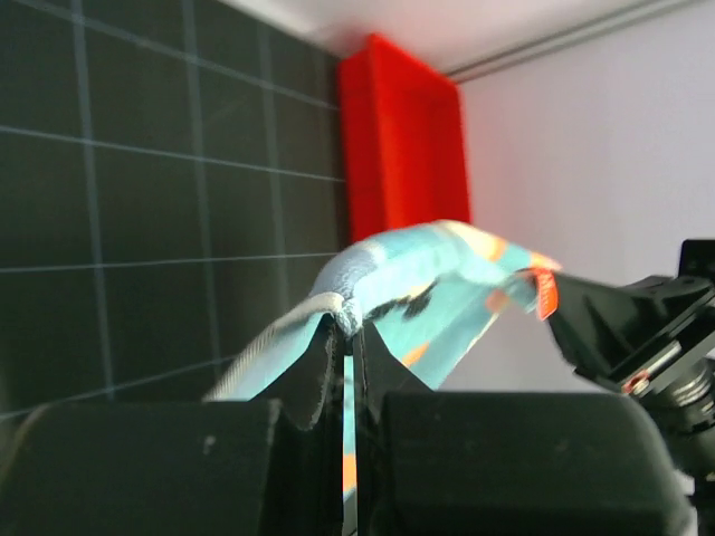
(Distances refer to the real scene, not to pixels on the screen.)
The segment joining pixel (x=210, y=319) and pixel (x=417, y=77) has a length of 54.0 centimetres.
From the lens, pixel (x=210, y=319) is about 45.7 centimetres away.
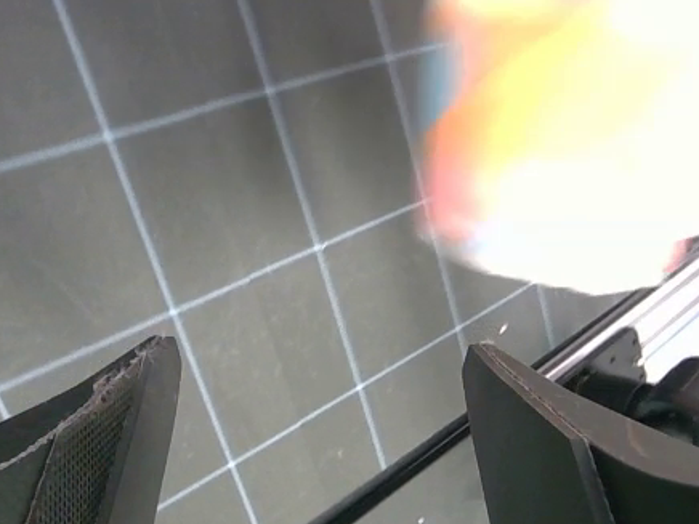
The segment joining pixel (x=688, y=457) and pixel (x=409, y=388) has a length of 41.8 centimetres.
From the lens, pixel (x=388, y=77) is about 46.2 centimetres away.
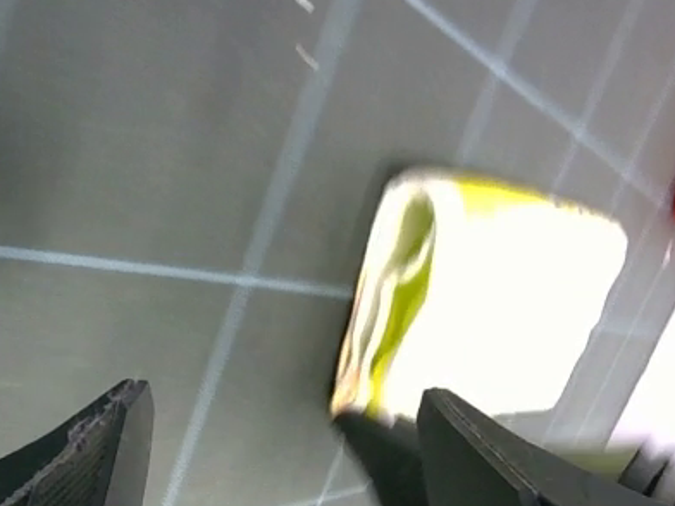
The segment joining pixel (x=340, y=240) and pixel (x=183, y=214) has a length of 7.8 centimetres.
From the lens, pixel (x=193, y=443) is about 24.0 centimetres away.
